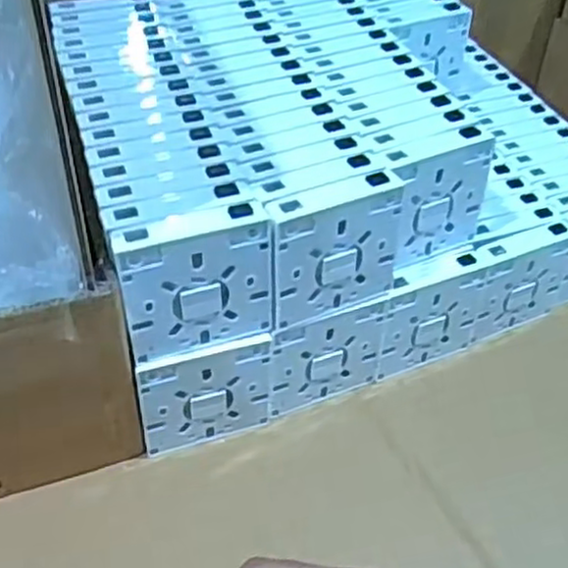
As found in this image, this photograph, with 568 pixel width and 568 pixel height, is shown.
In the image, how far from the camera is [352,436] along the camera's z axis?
0.497 m

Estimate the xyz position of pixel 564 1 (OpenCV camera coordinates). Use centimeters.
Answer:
(31.3, -31.5, 81.6)

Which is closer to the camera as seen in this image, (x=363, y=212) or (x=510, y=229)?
(x=363, y=212)

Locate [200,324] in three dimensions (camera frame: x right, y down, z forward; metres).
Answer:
(-0.049, 0.024, 0.434)

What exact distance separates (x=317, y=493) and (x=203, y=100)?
27.1 centimetres

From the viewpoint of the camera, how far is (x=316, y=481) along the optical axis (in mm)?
466

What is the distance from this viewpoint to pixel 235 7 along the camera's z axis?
0.606 m

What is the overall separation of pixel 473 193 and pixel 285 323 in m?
0.161

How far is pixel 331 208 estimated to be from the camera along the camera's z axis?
0.419 m

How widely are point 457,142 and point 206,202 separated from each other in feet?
0.566

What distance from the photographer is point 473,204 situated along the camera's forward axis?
0.507m

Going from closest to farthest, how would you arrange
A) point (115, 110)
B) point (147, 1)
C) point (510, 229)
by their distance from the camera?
point (115, 110) → point (510, 229) → point (147, 1)

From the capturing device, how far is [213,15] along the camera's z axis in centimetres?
59.8

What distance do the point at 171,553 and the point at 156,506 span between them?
1.25 inches

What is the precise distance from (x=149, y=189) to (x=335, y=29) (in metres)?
0.251

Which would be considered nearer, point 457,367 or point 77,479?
point 77,479

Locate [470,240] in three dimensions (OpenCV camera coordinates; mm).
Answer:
(136, -31, 529)

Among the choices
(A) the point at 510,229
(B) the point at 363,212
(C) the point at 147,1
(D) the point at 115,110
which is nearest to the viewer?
(B) the point at 363,212

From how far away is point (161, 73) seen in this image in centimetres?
52.5

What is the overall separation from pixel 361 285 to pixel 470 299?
0.107 m

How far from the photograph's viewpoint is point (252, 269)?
0.420 meters

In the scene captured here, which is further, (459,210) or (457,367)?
(457,367)

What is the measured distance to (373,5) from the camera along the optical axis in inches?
24.54
